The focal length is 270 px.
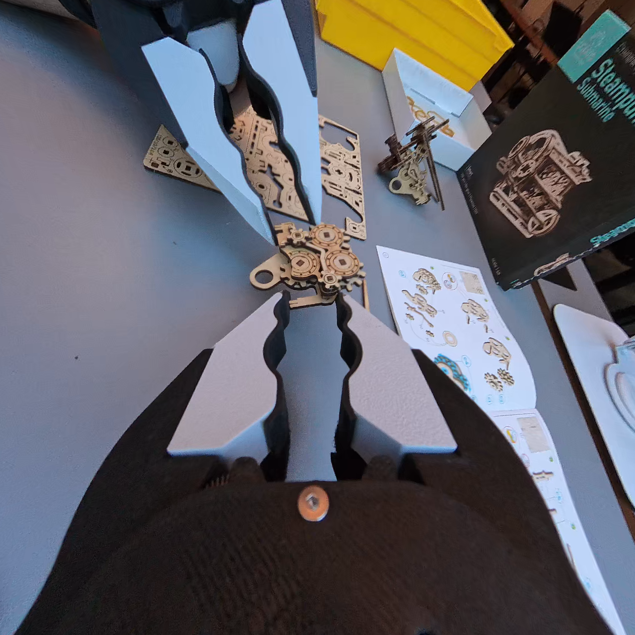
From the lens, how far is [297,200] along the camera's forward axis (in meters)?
0.231

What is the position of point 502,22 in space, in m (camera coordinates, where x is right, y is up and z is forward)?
(1.529, 2.429, 2.197)

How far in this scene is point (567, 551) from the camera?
192mm

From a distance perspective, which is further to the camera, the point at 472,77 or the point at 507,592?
the point at 472,77

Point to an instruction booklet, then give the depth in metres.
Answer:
[457, 326], 0.242 metres

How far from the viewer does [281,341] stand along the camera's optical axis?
106 millimetres

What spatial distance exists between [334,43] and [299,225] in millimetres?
371

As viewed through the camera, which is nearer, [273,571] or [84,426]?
[273,571]

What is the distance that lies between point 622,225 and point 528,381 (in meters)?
0.147

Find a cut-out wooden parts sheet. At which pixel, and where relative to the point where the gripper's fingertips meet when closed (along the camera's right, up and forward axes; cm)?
(336, 172), offset (2.1, 13.6, 11.9)

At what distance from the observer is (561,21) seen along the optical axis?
5.259ft

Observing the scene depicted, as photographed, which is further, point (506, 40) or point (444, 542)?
point (506, 40)

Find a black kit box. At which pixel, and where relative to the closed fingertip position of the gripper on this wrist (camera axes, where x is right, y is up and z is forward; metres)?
(549, 178), offset (0.234, 0.126, 0.114)

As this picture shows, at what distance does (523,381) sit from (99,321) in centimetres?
32.2

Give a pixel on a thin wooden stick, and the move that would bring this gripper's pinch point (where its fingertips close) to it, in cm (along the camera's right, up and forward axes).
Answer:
(366, 296), offset (4.2, 0.4, 6.3)

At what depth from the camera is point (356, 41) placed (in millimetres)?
393

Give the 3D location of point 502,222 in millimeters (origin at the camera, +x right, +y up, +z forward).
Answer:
(214, 110, 309)

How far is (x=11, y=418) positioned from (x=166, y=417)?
99 mm

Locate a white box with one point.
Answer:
(436, 113)

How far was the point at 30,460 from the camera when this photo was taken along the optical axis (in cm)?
10.9

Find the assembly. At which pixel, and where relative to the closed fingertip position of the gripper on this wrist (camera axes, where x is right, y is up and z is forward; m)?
[314, 266], offset (0.000, 0.015, -0.007)

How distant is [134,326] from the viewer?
0.144 metres

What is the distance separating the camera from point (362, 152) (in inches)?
12.19
